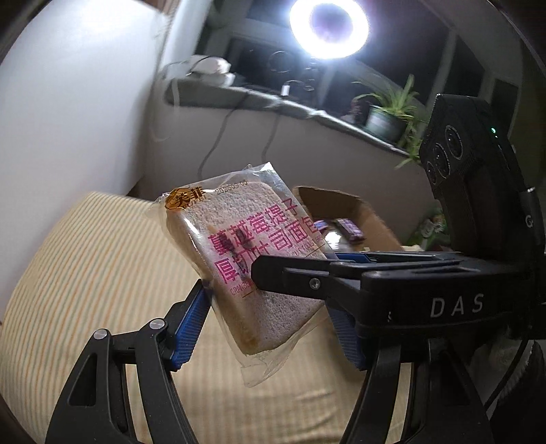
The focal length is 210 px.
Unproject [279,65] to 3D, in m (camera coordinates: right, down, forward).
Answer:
(0.066, -1.003, 1.027)

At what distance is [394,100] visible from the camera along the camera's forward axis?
0.587 metres

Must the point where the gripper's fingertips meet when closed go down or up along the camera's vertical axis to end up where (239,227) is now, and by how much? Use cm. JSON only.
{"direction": "up", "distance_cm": 3.4}

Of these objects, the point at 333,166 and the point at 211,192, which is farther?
the point at 333,166

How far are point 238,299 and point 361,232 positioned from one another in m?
0.376

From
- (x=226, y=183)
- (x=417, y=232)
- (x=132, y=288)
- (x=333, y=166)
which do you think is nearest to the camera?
(x=226, y=183)

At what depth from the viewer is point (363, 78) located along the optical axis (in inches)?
40.02

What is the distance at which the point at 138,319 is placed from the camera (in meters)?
0.172

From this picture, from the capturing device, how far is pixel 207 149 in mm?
566

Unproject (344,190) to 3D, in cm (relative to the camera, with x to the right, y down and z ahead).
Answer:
(26.5, -12.8, 69.4)

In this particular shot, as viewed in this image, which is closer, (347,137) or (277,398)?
(277,398)

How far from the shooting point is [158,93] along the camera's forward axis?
0.445 m

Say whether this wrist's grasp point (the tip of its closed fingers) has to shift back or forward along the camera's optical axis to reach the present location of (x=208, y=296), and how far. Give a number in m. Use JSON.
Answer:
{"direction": "back", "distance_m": 0.024}

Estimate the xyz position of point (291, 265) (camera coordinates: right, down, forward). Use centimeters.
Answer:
(1.0, 1.8, 9.4)

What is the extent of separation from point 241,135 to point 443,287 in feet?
1.947

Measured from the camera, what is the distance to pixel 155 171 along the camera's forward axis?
1.936 ft

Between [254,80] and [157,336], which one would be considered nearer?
[157,336]

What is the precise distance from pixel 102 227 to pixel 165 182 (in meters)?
0.417

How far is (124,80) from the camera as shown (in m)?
0.291

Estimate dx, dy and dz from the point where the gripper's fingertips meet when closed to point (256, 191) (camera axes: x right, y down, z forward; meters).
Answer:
(-0.008, -0.058, 0.007)

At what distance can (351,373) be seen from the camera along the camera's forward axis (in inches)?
7.43

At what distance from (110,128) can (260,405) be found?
54.1 cm

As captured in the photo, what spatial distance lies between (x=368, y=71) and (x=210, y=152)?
1212 millimetres

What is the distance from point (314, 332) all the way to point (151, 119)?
64.8 cm

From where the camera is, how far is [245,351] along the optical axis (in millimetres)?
99

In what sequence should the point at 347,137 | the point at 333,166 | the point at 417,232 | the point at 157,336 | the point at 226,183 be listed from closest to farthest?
the point at 157,336
the point at 226,183
the point at 347,137
the point at 333,166
the point at 417,232

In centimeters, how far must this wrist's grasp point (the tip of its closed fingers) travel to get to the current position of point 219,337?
11.3
